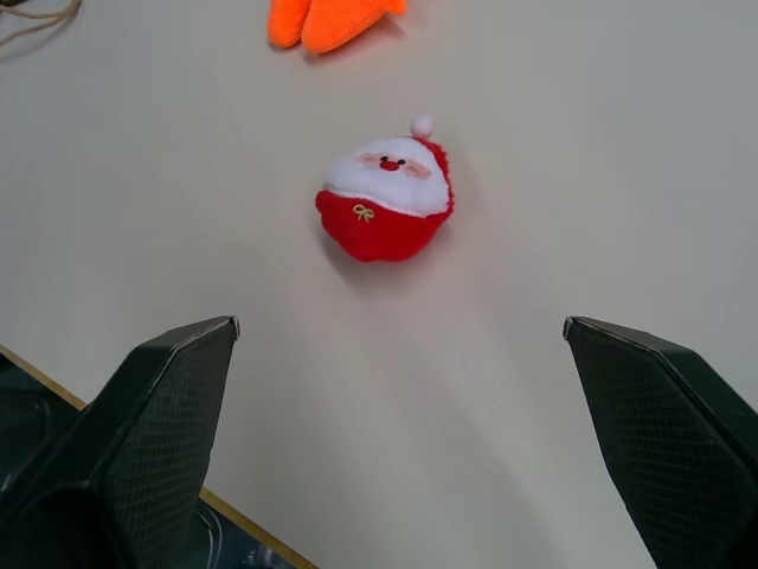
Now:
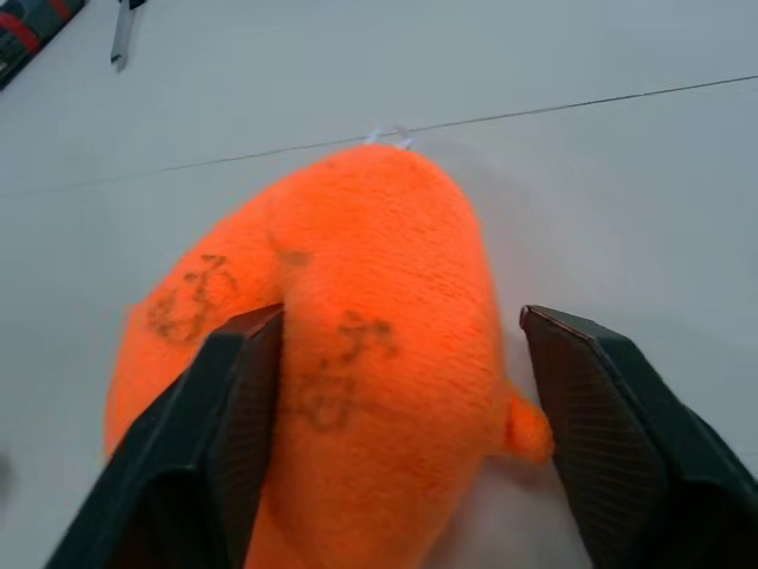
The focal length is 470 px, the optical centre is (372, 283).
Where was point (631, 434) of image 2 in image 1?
on the gripper
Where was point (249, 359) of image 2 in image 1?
on the gripper
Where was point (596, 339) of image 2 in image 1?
on the gripper
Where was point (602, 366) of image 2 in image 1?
on the gripper
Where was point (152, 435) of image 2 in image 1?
on the gripper
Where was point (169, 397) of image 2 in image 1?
on the gripper
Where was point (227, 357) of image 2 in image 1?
on the gripper
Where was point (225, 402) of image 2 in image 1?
on the gripper
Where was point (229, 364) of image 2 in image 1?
on the gripper
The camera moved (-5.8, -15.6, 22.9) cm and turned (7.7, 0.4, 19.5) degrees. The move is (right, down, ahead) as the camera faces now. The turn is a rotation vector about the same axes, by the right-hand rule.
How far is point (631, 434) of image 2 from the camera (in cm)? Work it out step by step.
In image 1: it moves with the camera, so can't triangulate
Estimated depth ≈ 6.2 cm
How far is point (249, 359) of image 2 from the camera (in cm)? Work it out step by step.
In image 1: it moves with the camera, so can't triangulate
Estimated depth ≈ 7.2 cm
